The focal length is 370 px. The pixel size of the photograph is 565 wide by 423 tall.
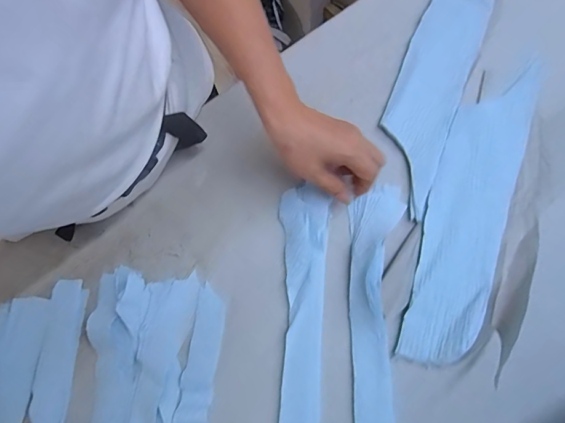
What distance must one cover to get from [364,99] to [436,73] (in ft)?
0.340

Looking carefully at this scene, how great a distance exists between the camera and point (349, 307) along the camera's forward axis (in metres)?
0.418

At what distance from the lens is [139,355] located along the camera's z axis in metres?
0.409

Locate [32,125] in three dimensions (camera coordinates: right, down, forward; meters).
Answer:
(-0.152, -0.052, 0.228)

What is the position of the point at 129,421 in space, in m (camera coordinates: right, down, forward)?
(-0.160, 0.220, 0.392)

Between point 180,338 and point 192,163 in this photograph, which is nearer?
point 180,338

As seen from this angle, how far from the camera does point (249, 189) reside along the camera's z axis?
480 mm

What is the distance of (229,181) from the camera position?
19.09 inches

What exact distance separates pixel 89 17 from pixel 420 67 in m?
0.428

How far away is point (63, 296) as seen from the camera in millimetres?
440

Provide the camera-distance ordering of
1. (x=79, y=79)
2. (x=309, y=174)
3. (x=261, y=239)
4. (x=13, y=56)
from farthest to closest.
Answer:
1. (x=261, y=239)
2. (x=309, y=174)
3. (x=79, y=79)
4. (x=13, y=56)

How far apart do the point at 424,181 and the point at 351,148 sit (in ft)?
0.438

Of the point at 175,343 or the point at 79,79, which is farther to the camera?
the point at 175,343

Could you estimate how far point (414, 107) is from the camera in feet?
1.610

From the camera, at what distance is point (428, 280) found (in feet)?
1.360

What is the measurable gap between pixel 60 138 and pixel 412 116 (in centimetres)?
40.0

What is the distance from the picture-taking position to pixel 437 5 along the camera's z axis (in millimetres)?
533

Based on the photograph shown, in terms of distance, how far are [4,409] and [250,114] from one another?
436mm

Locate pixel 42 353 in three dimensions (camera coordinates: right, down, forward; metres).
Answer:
(-0.267, 0.159, 0.418)

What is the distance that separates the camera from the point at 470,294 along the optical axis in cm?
40.6

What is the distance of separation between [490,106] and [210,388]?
0.478 metres

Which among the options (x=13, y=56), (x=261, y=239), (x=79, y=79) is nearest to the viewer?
(x=13, y=56)

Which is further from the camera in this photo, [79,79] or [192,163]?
[192,163]
